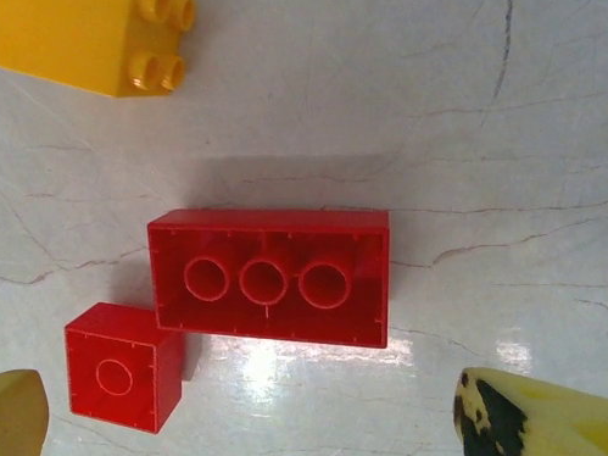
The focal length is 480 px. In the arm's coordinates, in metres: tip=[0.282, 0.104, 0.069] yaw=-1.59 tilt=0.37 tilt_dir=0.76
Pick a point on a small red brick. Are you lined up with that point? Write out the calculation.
Small red brick: pixel (122, 361)
Spot straight below the gripper: (284, 319)
Gap right in the image ~ -0.050 m
Gap up in the image ~ -0.019 m
Image right, in the arm's axes = (cos(yaw), sin(yaw)) = (cos(-1.59), sin(-1.59)) = (-0.019, -1.000)
Image up, in the arm's axes = (-sin(yaw), cos(yaw)) = (1.000, -0.019)
Move = gap right * image right + gap up * image up = -0.050 * (-0.019, -1.000) + (-0.019) * (1.000, -0.019) = (-0.018, 0.050) m
Target = tip + move = (0.282, 0.104) + (-0.018, 0.050) = (0.264, 0.154) m
Length of the move = sqrt((-0.018)**2 + 0.050**2) = 0.053 m
Lined up (within 0.02 m)? 0.053 >= 0.02, so no
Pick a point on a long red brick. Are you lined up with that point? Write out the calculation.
Long red brick: pixel (271, 276)
Spot straight below the gripper: (284, 319)
Gap right in the image ~ -0.004 m
Gap up in the image ~ 0.011 m
Image right, in the arm's axes = (cos(yaw), sin(yaw)) = (cos(-1.59), sin(-1.59)) = (-0.019, -1.000)
Image up, in the arm's axes = (-sin(yaw), cos(yaw)) = (1.000, -0.019)
Move = gap right * image right + gap up * image up = -0.004 * (-0.019, -1.000) + 0.011 * (1.000, -0.019) = (0.011, 0.004) m
Target = tip + move = (0.282, 0.104) + (0.011, 0.004) = (0.293, 0.108) m
Length of the move = sqrt(0.011**2 + 0.004**2) = 0.012 m
Lined up (within 0.02 m)? 0.012 < 0.02, so yes
